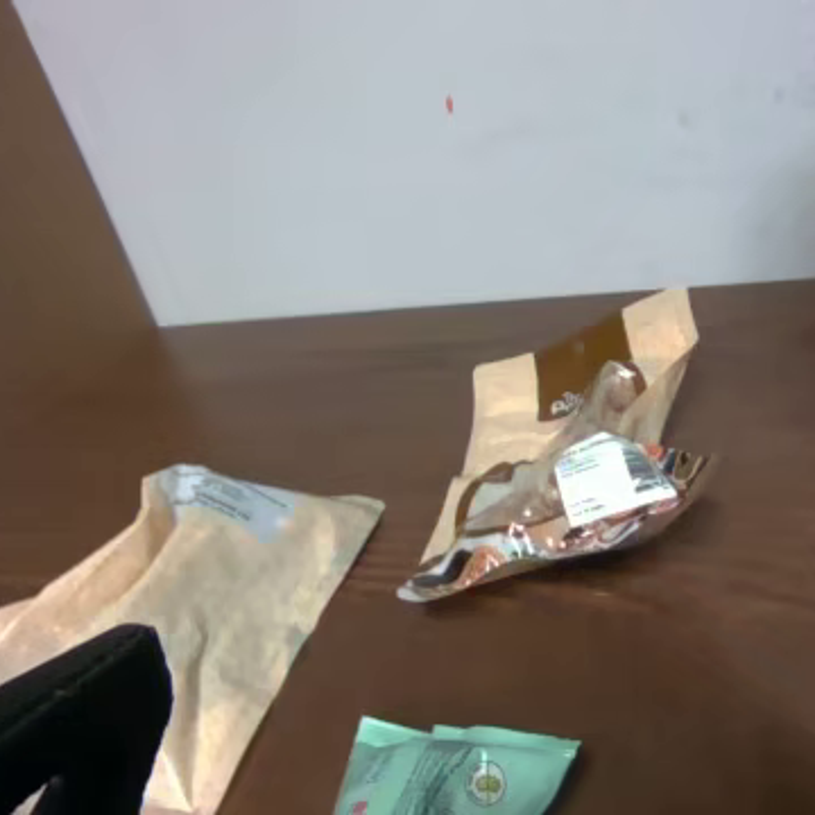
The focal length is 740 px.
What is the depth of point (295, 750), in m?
0.294
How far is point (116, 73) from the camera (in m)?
0.614
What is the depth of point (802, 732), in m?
0.264
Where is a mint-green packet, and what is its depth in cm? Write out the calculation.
Location: (453, 770)
Opposite edges: (349, 766), (569, 766)
Size in the image = 569 - 349 = 220 px
True size ≈ 7.5 cm
Distance = focal length × true size / size in the image = 740 × 7.5 / 220 = 25.2 cm
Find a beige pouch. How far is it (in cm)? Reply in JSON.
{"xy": [222, 569], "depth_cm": 34.8}
